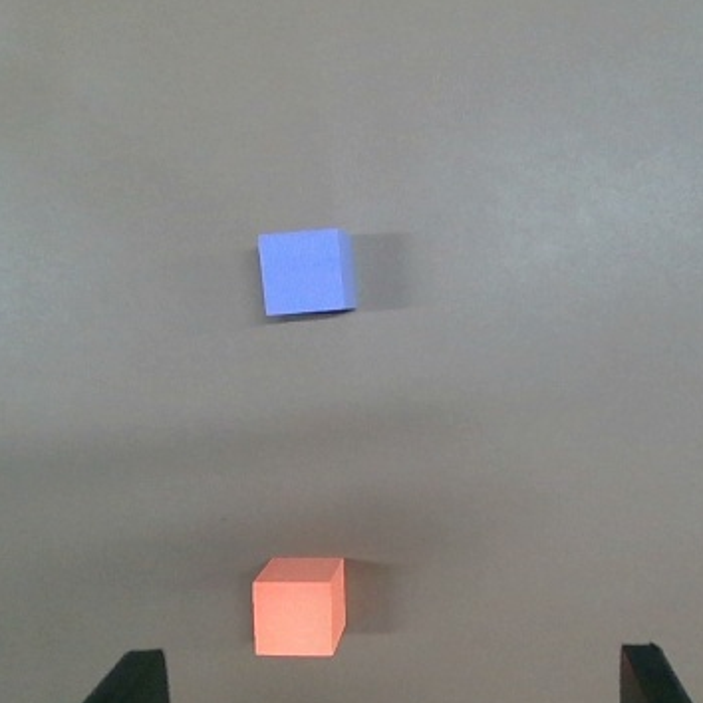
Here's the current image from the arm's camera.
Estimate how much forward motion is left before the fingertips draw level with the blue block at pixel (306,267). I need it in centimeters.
41.4 centimeters
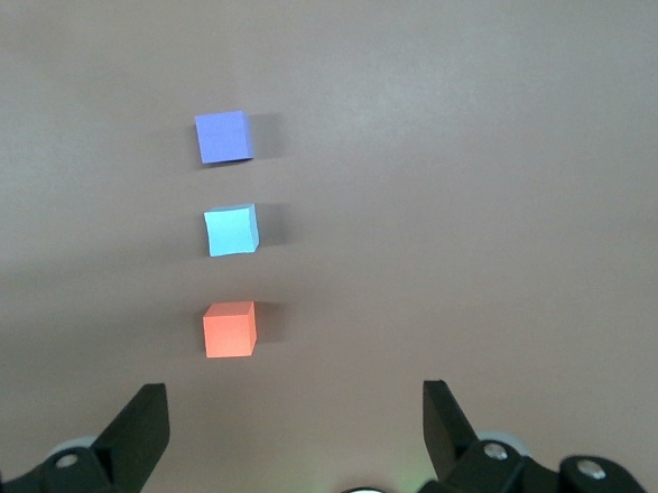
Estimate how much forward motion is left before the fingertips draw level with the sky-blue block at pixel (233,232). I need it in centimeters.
40.7 centimeters
